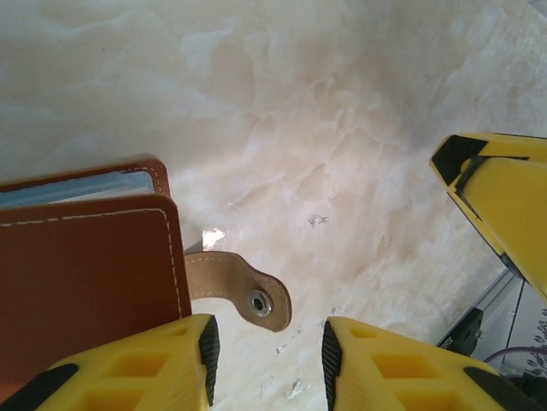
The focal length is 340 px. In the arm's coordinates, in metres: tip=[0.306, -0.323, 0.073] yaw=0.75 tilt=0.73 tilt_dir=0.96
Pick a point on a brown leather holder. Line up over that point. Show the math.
Brown leather holder: pixel (96, 271)
Spot straight below the gripper: (183, 264)
Offset right in the image ≈ -0.035 m
Offset up in the image ≈ 0.021 m (as if seen from straight overhead; perspective puts the point's pixel below the landing spot)
Image right, in the arm's axes = (cos(yaw), sin(yaw)) = (cos(0.75), sin(0.75)) = (0.732, 0.682)
Image up, in the arm's axes = (-sin(yaw), cos(yaw)) = (-0.682, 0.732)
Move = offset right * image right + offset up * image up = -0.035 * (0.732, 0.682) + 0.021 * (-0.682, 0.732) = (-0.040, -0.008) m
Goal = tip + move = (0.306, -0.323) + (-0.040, -0.008) = (0.266, -0.331) m
Length of the move = sqrt((-0.040)^2 + (-0.008)^2) = 0.041 m
Lined up before moving (within 0.02 m)? 0.041 >= 0.02, so no
